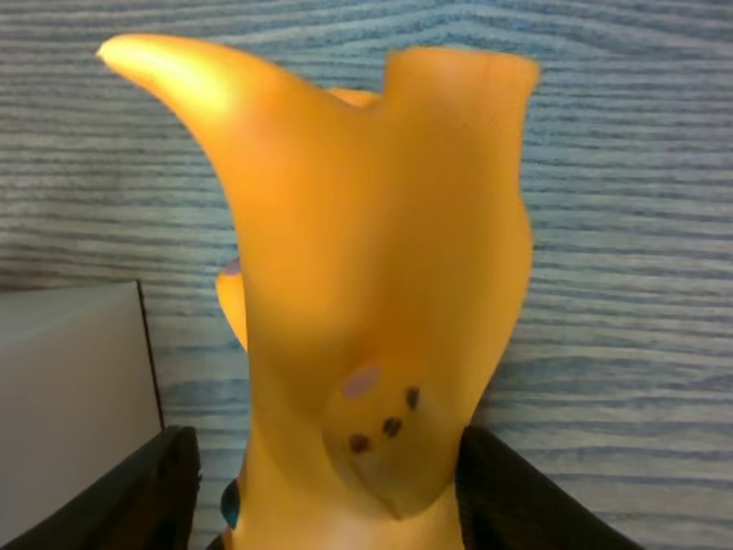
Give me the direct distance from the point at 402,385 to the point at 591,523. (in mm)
They're about 31 mm apart.
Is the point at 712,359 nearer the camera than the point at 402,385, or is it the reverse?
The point at 402,385 is closer.
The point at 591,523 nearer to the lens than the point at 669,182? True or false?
true
